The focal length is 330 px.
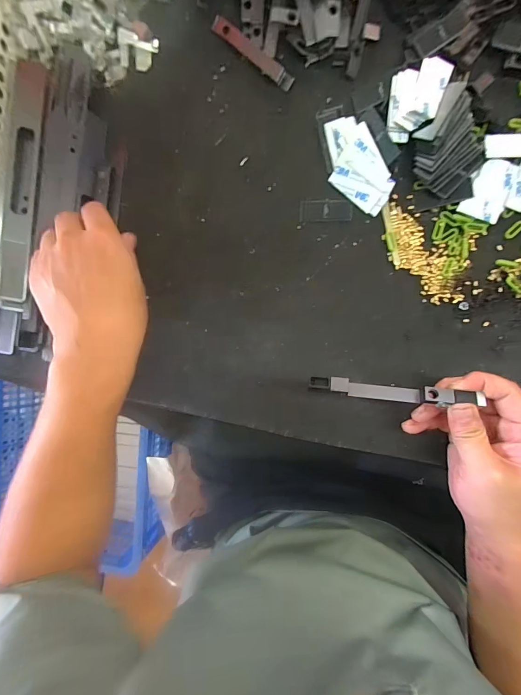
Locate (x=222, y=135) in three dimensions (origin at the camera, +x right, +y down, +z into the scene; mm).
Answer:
(-37, -209, 364)

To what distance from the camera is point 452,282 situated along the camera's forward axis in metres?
0.321

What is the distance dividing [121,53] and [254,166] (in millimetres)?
170

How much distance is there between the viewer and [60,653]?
0.590ft

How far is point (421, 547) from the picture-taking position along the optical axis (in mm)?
377

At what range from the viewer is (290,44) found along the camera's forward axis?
35.0cm

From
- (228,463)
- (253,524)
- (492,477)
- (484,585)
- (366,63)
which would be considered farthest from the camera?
(228,463)

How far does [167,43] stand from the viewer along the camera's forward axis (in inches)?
14.61

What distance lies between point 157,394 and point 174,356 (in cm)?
4.4

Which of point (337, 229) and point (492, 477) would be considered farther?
point (337, 229)

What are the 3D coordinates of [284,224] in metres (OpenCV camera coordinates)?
(0.024, -0.120, 0.350)

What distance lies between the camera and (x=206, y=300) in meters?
0.356

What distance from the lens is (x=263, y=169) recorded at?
0.355 meters

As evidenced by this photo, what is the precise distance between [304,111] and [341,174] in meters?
0.073

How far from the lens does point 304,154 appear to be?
1.143 ft

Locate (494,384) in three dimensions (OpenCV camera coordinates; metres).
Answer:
(0.184, 0.031, 0.255)

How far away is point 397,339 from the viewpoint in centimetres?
32.7

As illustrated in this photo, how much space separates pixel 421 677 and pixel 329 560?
123mm

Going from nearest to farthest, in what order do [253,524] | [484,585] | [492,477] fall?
[492,477] → [484,585] → [253,524]

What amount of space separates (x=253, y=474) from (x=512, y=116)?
1.562 ft

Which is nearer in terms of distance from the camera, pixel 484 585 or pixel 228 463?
pixel 484 585

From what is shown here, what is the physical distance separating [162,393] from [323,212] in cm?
24.6

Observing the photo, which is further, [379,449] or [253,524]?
[253,524]
